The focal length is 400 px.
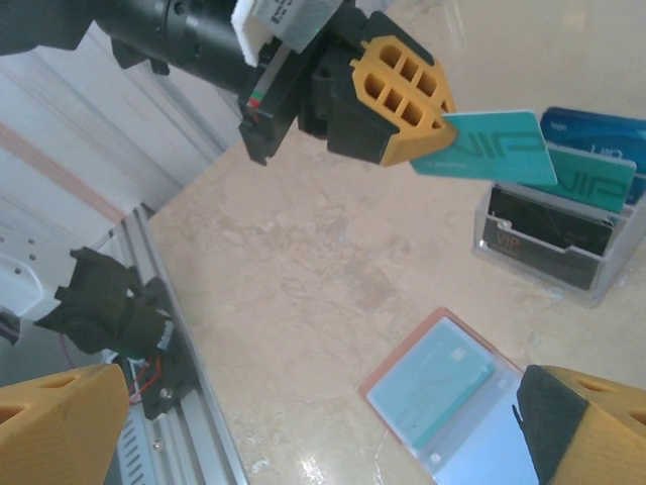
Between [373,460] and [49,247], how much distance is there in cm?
35.2

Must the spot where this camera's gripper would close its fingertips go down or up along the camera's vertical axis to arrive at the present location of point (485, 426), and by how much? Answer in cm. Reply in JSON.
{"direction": "down", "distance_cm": 10.0}

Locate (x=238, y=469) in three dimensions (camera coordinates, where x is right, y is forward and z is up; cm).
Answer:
(-7.5, 36.0, -20.9)

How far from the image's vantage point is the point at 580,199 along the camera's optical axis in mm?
308

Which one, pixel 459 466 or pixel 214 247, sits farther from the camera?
pixel 214 247

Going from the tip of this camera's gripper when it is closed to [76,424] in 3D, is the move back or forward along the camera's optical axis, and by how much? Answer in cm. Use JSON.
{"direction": "back", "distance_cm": 1.7}

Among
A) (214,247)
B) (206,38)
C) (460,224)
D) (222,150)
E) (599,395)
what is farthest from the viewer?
(222,150)

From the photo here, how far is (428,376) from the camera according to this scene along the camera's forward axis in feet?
1.048

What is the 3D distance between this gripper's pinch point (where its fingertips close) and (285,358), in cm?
32.4

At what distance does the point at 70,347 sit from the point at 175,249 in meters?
0.210

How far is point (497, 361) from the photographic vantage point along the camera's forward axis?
0.304m

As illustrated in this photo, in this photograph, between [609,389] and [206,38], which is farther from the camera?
[206,38]

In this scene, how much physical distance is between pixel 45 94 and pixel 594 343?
0.724 metres

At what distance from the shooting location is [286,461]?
1.132 ft

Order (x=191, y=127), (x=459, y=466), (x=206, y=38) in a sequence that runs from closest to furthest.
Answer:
1. (x=206, y=38)
2. (x=459, y=466)
3. (x=191, y=127)

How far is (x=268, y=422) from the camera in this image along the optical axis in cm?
37.3

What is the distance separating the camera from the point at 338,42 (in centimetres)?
18.9

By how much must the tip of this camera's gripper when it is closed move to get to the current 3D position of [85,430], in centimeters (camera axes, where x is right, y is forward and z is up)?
(-4.8, -1.4, -0.5)

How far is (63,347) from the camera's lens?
590 mm

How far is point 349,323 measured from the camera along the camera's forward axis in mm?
390

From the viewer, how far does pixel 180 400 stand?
1.430 ft

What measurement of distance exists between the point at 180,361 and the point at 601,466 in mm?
452

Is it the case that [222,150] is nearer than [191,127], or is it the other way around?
[191,127]

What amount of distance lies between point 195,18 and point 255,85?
50 mm

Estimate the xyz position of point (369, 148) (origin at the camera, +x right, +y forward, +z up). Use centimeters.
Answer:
(2.5, 20.5, 4.7)

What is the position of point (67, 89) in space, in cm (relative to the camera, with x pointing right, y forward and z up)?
(-37.6, 58.4, 22.3)

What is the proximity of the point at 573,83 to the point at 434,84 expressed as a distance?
0.318m
